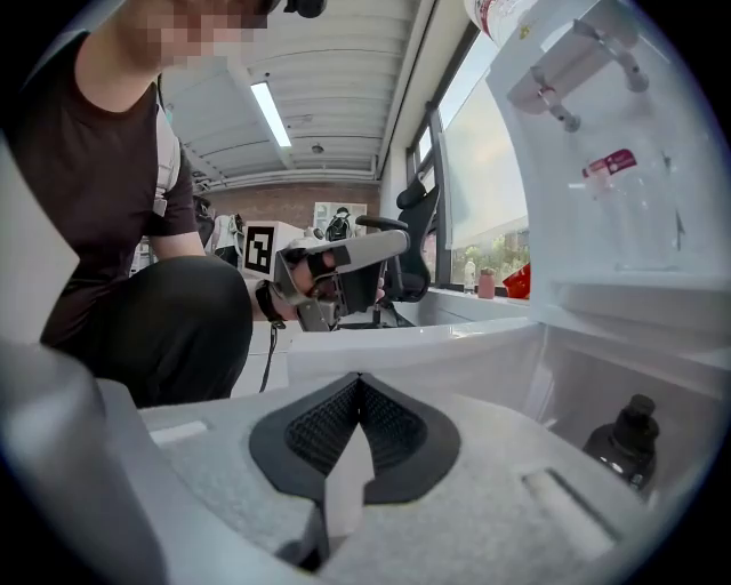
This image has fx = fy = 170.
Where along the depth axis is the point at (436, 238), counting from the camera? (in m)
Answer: 1.51
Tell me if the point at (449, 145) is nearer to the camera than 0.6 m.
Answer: No.
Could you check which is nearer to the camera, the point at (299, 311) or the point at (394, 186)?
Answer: point at (299, 311)
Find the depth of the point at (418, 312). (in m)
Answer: 1.28
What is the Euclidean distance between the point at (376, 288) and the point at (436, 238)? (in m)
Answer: 1.54
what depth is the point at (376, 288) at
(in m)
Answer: 0.21
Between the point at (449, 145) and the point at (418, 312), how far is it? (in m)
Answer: 1.61
